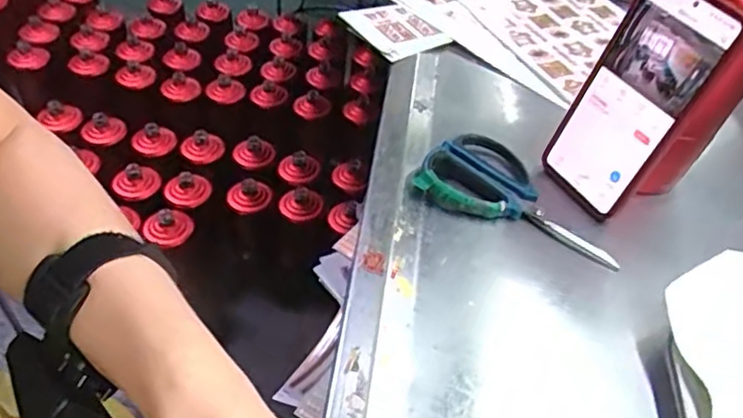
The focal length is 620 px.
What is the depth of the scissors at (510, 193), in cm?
48.6
